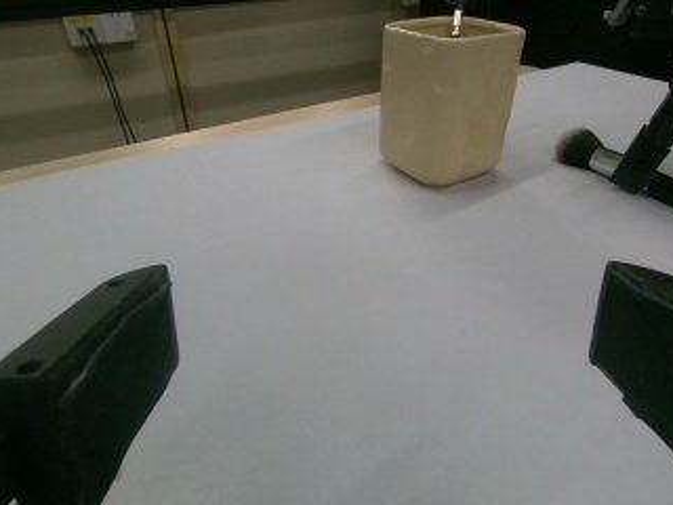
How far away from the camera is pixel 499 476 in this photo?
17.1 centimetres

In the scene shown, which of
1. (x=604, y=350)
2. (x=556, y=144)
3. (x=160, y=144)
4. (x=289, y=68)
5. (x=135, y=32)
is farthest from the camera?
(x=289, y=68)

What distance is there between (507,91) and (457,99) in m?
0.048

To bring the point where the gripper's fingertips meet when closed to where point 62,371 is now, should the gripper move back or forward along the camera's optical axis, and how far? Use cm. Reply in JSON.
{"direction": "back", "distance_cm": 5.6}

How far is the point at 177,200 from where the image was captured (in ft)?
1.135

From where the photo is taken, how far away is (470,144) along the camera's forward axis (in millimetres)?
335

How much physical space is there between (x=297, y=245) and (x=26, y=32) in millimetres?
1282

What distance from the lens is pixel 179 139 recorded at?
50.6cm

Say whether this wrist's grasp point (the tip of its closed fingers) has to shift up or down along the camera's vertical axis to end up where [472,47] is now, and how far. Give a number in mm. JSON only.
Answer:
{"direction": "up", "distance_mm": 139}

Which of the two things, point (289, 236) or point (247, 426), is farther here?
point (289, 236)

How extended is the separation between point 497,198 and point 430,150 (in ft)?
0.209

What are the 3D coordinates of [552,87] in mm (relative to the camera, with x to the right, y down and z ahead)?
(271, -208, 570)

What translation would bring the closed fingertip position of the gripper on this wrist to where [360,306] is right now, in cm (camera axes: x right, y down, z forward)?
(0.3, 2.2, 13.6)

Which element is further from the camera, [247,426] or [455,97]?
[455,97]

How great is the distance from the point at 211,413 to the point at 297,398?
0.122 ft

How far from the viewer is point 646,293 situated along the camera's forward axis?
8.3 centimetres

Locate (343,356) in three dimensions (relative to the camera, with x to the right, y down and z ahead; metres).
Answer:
(0.004, 0.050, 0.220)

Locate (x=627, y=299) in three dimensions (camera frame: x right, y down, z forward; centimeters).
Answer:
(5.6, 0.9, 8.8)

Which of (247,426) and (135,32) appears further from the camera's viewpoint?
(135,32)

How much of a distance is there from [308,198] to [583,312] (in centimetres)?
19.9

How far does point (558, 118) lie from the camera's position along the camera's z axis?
479 mm

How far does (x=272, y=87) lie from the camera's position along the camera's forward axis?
161.8cm

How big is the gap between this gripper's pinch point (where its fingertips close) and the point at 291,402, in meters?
0.108

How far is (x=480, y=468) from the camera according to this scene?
0.572 feet

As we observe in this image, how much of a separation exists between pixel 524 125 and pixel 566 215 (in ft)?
0.591

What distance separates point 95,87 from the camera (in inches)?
51.21

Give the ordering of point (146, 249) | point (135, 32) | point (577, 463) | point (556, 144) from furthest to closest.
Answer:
point (135, 32) > point (556, 144) > point (146, 249) > point (577, 463)
